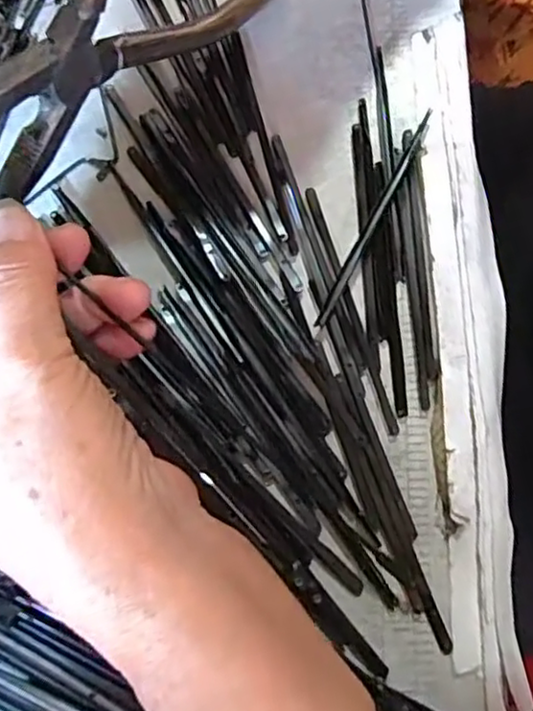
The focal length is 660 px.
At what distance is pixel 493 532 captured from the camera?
225mm

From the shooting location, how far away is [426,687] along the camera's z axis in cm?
21.9

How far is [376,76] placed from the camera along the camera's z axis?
0.867 ft

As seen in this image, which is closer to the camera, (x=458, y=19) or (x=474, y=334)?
(x=474, y=334)

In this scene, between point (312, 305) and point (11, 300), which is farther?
point (312, 305)

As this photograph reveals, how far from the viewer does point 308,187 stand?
25.7 centimetres

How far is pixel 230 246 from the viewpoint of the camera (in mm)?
251

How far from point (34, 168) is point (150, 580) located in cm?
13.8

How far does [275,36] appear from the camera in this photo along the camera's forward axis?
0.900ft

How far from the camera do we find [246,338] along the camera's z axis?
244mm

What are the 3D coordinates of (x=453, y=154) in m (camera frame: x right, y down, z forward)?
(0.074, -0.079, 0.254)

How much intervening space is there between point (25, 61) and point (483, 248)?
16.9cm

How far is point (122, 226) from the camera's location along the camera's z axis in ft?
0.86

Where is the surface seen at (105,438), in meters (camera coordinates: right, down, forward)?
(-0.040, 0.020, 0.168)

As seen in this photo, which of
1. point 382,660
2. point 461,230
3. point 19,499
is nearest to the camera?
point 19,499

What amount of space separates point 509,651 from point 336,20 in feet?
0.83

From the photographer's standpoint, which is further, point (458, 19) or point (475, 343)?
point (458, 19)

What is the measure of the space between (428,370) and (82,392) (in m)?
0.13

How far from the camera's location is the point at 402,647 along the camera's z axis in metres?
0.22

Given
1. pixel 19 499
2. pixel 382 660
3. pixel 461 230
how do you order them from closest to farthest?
1. pixel 19 499
2. pixel 382 660
3. pixel 461 230

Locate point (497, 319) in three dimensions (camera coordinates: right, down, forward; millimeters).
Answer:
(87, -13, 242)

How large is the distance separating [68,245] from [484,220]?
15.2 centimetres

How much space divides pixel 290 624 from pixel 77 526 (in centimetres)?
6.4
